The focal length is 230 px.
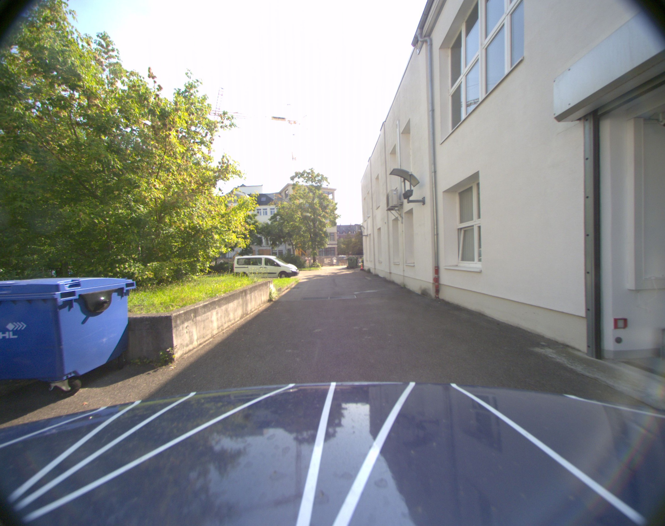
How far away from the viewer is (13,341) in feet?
7.73

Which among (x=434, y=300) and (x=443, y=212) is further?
(x=434, y=300)

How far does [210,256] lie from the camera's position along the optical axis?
9254mm

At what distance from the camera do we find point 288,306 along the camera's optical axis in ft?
27.4

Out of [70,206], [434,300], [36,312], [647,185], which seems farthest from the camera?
[434,300]

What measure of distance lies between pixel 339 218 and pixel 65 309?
113 ft

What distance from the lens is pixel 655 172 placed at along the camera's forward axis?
288cm

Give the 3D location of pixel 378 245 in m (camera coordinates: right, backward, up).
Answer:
(3.08, -16.30, 1.41)

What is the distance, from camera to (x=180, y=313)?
418 centimetres

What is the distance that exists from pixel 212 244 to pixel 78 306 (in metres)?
6.05

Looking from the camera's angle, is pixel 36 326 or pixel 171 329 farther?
pixel 171 329

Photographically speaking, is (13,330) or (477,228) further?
(477,228)

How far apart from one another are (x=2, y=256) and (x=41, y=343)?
14.5 feet

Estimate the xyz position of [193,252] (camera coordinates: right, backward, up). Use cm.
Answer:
(-481, -798, 46)

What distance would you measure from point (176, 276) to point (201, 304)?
165 inches

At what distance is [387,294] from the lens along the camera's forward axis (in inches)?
399

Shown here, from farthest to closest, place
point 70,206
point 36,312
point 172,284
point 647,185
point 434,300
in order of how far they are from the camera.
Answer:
point 172,284
point 434,300
point 70,206
point 647,185
point 36,312

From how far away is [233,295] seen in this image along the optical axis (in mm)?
6151

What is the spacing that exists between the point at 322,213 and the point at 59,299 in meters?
34.5

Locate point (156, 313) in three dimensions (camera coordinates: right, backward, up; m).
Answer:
(-3.29, -4.34, -0.89)

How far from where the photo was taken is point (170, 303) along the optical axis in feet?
15.4

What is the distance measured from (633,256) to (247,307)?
7251 millimetres

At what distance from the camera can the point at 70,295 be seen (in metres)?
2.71
